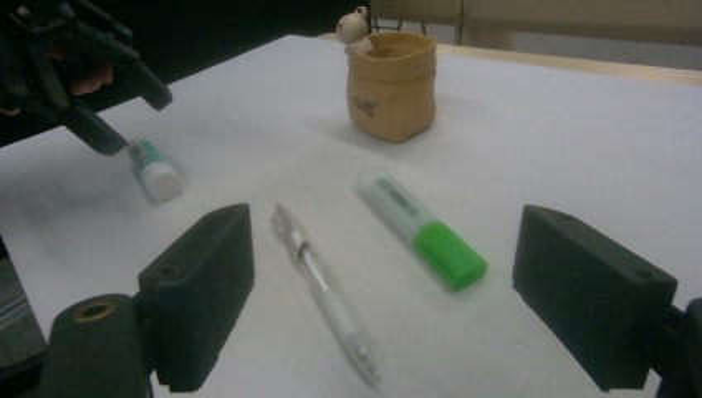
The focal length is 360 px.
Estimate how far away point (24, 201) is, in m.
0.329
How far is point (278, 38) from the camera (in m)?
0.648
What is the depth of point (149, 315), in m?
0.063
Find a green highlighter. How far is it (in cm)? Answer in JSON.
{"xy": [454, 261], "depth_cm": 19.7}
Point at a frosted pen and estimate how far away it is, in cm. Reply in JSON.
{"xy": [335, 305], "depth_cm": 19.5}
